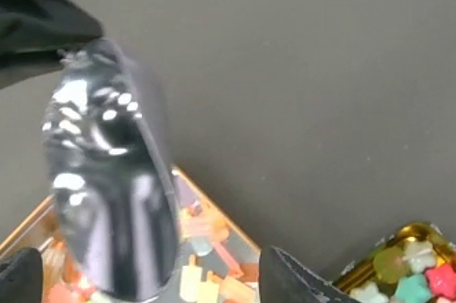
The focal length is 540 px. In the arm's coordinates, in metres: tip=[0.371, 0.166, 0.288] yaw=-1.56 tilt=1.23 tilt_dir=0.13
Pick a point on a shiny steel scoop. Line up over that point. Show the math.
Shiny steel scoop: at (106, 241)
Spot straight below the gripper: (179, 278)
Error right in the picture ~ -0.024 m
Error up in the picture ~ 0.013 m
Picture right, in the arm's axes = (cos(yaw), sin(yaw)) = (cos(-1.56), sin(-1.56)) = (0.011, -1.000)
Picture up, in the arm's axes = (-sin(yaw), cos(yaw)) = (1.000, 0.011)
Move = error right * picture right + error up * picture up = -0.024 * (0.011, -1.000) + 0.013 * (1.000, 0.011) = (0.013, 0.024) m
New position = tip + move = (0.371, 0.166) + (0.013, 0.024) = (0.384, 0.190) m
Distance to move = sqrt(0.013**2 + 0.024**2) = 0.027 m
Lined up to begin with (within 0.02 m)? 0.027 >= 0.02, so no
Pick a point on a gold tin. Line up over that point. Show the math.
Gold tin: at (36, 232)
Spot straight below the gripper: (179, 278)
Error right in the picture ~ -0.189 m
Error up in the picture ~ 0.087 m
Picture right, in the arm's axes = (cos(yaw), sin(yaw)) = (cos(-1.56), sin(-1.56)) = (0.011, -1.000)
Picture up, in the arm's axes = (-sin(yaw), cos(yaw)) = (1.000, 0.011)
Move = error right * picture right + error up * picture up = -0.189 * (0.011, -1.000) + 0.087 * (1.000, 0.011) = (0.085, 0.190) m
New position = tip + move = (0.371, 0.166) + (0.085, 0.190) = (0.456, 0.356) m
Distance to move = sqrt(0.085**2 + 0.190**2) = 0.208 m
Lined up to begin with (within 0.02 m)? 0.208 >= 0.02, so no
